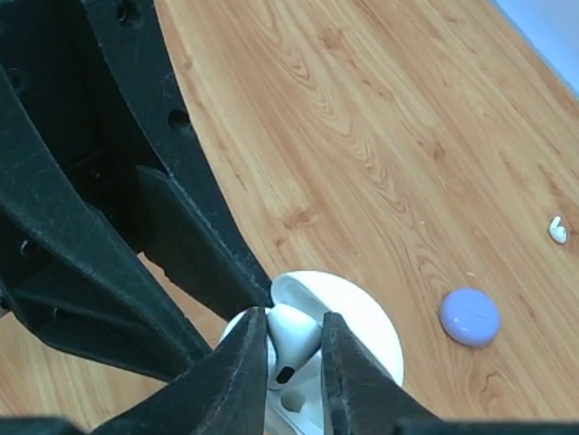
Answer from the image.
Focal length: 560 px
What is the distance between the camera and the spot at pixel [139, 237] (metres)? The z-distance from the camera to the spot at pixel [139, 237] is 0.205 m.
Along the viewing direction, how far away is the spot at pixel [83, 265] (metres)? From the lens, the spot at pixel [83, 265] is about 0.147 m away.
Between the spot at pixel [324, 9] and the spot at pixel [184, 59], what's the distance (metres)? In the real scene, the spot at pixel [324, 9] and the spot at pixel [184, 59] are separated by 0.200 m, point to point.
Find the depth of the spot at pixel [184, 59]. I need it in metres. The distance between the lens and the spot at pixel [184, 59] is 0.582 m.
Guess how far the spot at pixel [324, 9] is from the lens. I need it in metres. Measured from the camera, the spot at pixel [324, 9] is 0.682 m away.
